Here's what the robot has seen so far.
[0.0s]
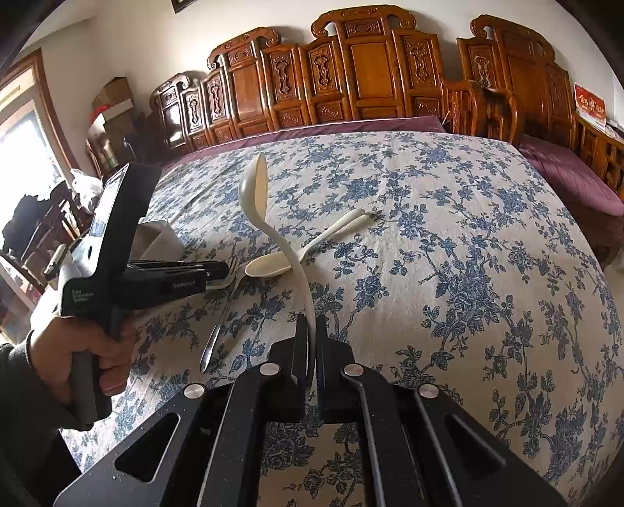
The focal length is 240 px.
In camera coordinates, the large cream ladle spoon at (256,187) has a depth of 143 mm.
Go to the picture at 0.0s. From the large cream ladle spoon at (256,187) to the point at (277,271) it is 104 mm.
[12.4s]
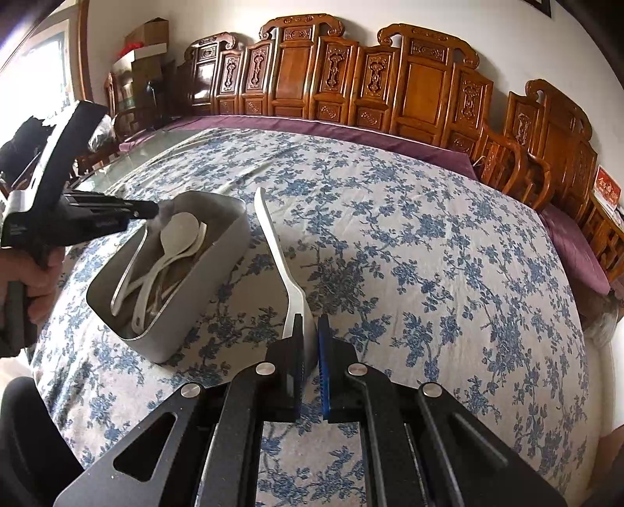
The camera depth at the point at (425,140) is 967 mm.
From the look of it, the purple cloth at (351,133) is 958 mm from the camera.
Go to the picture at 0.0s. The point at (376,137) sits 468 mm from the camera.
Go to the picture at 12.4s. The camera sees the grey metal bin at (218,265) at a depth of 241 mm.
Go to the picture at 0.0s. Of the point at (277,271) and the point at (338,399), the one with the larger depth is the point at (277,271).
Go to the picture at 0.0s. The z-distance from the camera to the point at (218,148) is 1244 mm.
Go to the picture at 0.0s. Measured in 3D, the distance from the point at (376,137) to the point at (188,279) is 485 mm.
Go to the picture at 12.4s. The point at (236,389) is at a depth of 67 mm.
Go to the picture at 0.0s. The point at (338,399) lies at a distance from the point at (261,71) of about 1464 mm.
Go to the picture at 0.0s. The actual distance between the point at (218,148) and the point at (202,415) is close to 1491 mm.
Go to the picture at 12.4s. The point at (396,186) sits 419 mm from the camera.
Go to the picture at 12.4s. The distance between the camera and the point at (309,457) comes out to 144 mm.
